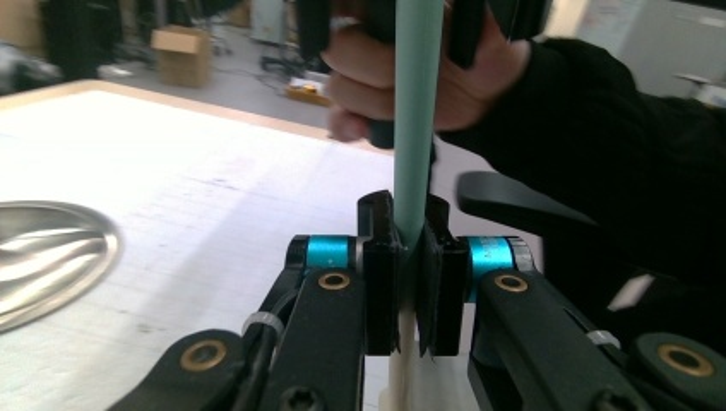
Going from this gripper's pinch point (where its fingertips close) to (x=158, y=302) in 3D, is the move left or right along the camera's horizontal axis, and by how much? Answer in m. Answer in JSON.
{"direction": "left", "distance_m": 0.146}

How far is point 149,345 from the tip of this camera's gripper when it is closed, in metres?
0.186

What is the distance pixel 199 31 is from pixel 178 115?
2.584 m

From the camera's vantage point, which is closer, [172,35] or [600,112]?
[600,112]

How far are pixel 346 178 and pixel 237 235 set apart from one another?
0.173 m

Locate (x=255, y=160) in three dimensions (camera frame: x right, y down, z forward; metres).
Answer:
(-0.131, -0.055, 0.454)

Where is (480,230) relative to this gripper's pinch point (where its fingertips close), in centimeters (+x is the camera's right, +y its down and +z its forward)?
(11.8, 2.0, 29.1)

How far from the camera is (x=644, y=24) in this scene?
4863 mm

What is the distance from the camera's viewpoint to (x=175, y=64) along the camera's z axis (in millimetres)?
2562

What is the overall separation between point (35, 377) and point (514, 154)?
313 millimetres

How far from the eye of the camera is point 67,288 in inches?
9.31

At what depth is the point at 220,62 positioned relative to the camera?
3363 mm

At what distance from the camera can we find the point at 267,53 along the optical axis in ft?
12.257

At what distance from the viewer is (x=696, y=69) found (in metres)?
4.555

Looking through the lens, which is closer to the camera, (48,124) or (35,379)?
(35,379)

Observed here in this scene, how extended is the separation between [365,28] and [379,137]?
61mm

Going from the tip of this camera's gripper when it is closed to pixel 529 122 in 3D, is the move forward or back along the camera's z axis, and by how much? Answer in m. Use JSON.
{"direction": "forward", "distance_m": 0.133}

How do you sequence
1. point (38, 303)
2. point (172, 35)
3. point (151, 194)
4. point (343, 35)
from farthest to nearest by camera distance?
1. point (172, 35)
2. point (151, 194)
3. point (38, 303)
4. point (343, 35)

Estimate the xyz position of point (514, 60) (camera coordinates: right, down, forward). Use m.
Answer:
(0.089, -0.085, 0.217)

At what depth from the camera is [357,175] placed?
47.1 cm

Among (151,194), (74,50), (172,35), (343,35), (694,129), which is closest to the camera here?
(343,35)

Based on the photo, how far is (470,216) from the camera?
1.385 feet

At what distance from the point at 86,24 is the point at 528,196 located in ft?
4.511

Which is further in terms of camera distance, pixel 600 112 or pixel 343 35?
pixel 600 112

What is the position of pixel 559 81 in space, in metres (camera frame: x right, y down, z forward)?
(0.125, -0.080, 0.237)

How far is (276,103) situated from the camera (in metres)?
2.706

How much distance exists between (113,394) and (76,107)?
45.8 cm
